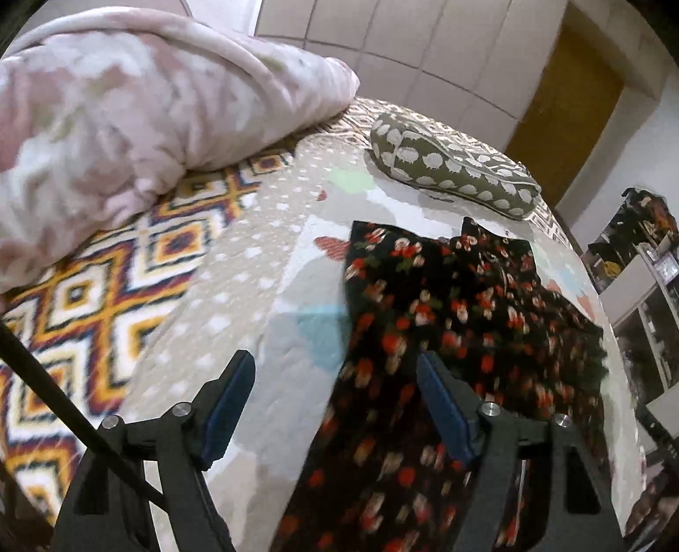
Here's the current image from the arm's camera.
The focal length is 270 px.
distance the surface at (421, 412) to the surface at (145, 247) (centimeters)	33.6
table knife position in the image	not visible
